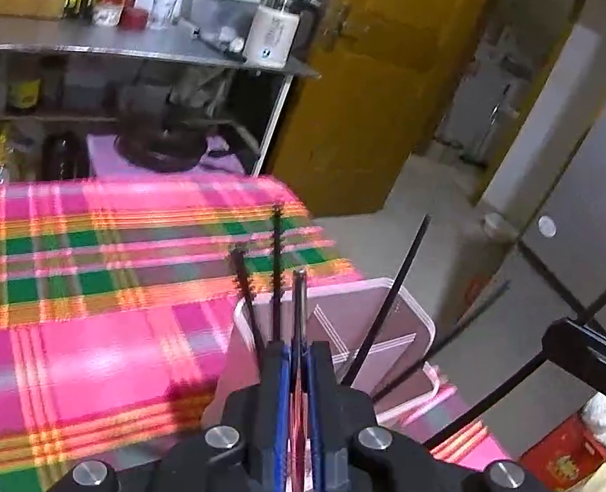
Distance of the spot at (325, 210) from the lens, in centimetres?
I'd say 207.9 centimetres.
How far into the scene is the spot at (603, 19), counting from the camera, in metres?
It's roughly 2.016 metres from the lens.
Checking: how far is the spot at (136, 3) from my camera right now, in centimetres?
Looks like 128.8 centimetres.
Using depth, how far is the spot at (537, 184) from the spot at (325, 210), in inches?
They're about 66.4 inches apart.
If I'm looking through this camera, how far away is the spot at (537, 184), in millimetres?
It's about 2678 millimetres away.
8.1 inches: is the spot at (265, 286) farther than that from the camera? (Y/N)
Y.
